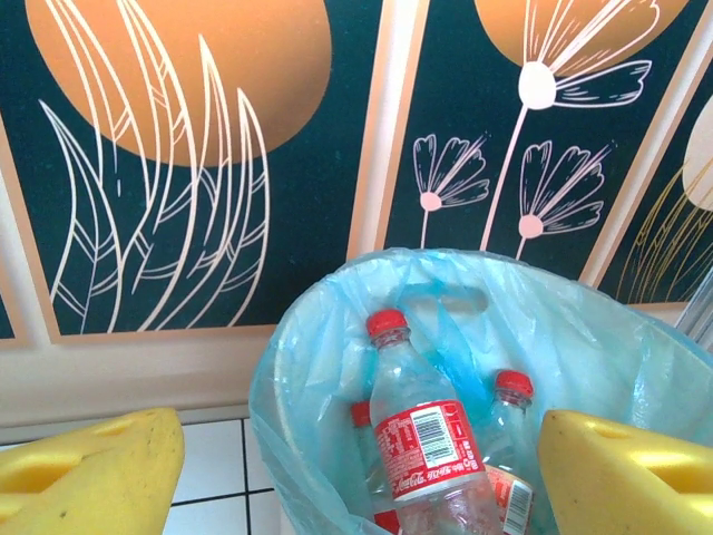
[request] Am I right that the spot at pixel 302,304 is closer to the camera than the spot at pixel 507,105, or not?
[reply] yes
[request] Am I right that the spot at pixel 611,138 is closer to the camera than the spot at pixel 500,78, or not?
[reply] no
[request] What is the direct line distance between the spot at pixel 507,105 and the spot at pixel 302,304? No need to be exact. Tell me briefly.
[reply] Just about 33 centimetres.
